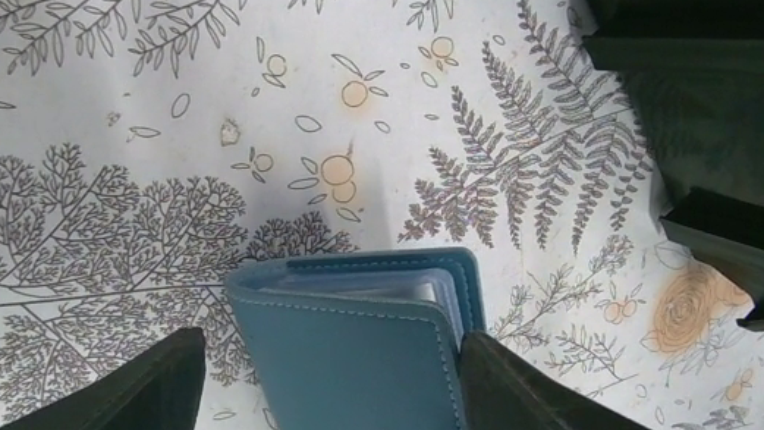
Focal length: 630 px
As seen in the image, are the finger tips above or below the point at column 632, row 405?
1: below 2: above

2

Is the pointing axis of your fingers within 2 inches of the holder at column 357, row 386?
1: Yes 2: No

1

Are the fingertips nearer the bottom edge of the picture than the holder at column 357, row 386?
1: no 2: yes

1

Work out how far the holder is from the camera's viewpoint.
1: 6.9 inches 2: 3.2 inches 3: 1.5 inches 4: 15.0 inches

1

